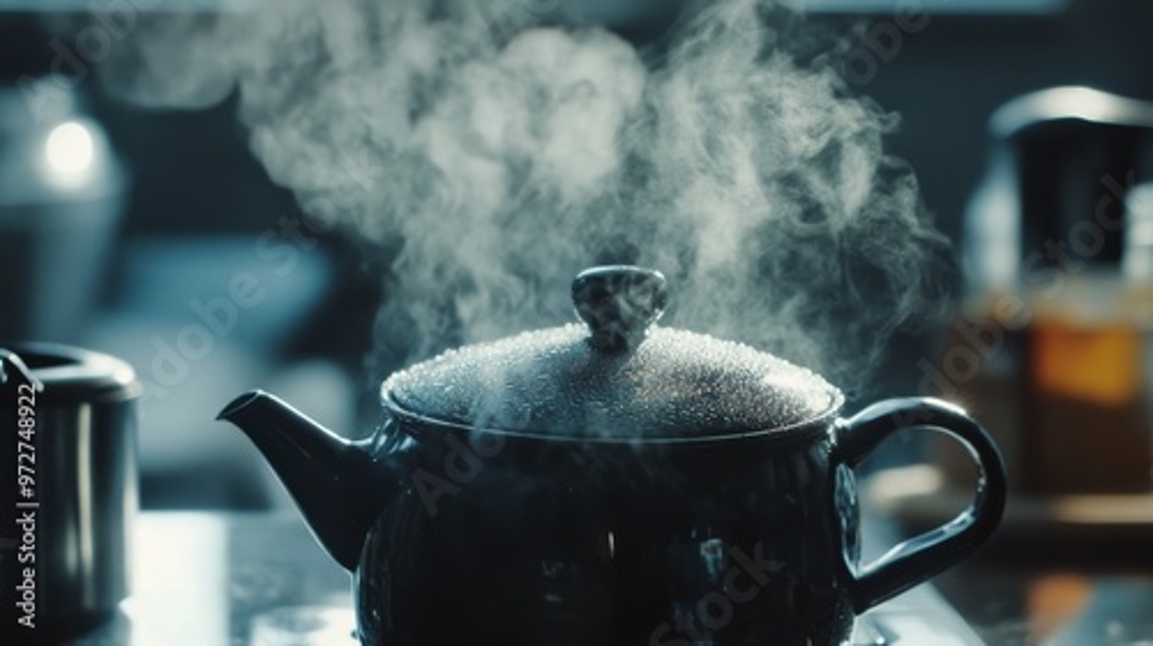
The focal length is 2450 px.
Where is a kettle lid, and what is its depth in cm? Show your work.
Location: (612, 377)
Edge pixels: (390, 377), (838, 391)
Size in pixels = sqrt((838 - 390)^2 + (391 - 377)^2) = 448 px
Actual size: about 14.4 cm
Depth = focal length * actual size / size in pixels = 2450 * 14.4 / 448 = 78.8 cm
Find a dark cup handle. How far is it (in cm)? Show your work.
Location: (944, 536)
Edge pixels: (916, 584), (928, 397)
Size in pixels = sqrt((928 - 916)^2 + (584 - 397)^2) = 187 px
Actual size: about 6.2 cm
Depth = focal length * actual size / size in pixels = 2450 * 6.2 / 187 = 81.2 cm
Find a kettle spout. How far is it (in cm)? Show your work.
Location: (314, 471)
Edge pixels: (247, 393), (367, 534)
Size in pixels = sqrt((367 - 247)^2 + (534 - 393)^2) = 185 px
Actual size: about 6.1 cm
Depth = focal length * actual size / size in pixels = 2450 * 6.1 / 185 = 80.8 cm
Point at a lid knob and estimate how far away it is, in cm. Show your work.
Location: (619, 305)
Edge pixels: (579, 314), (667, 291)
Size in pixels = sqrt((667 - 579)^2 + (314 - 291)^2) = 91 px
Actual size: about 3.0 cm
Depth = focal length * actual size / size in pixels = 2450 * 3.0 / 91 = 80.8 cm
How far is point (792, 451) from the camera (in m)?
0.780
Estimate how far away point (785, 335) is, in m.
0.909
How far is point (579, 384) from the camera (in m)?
0.777
